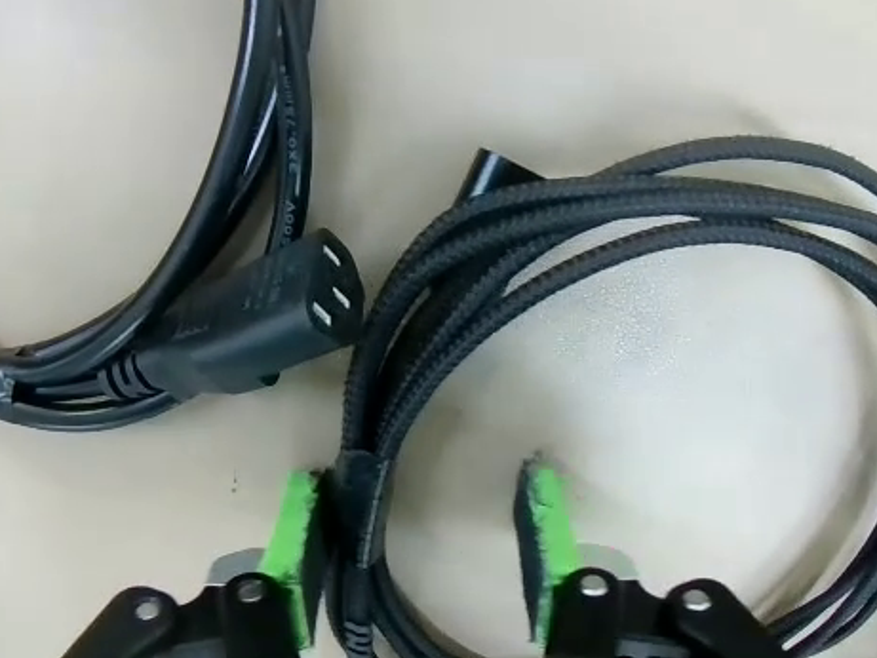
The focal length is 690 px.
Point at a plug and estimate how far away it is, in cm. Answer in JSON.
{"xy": [286, 310], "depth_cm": 11.1}
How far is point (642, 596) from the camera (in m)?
0.100
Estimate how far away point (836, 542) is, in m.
0.172
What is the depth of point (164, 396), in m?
0.139
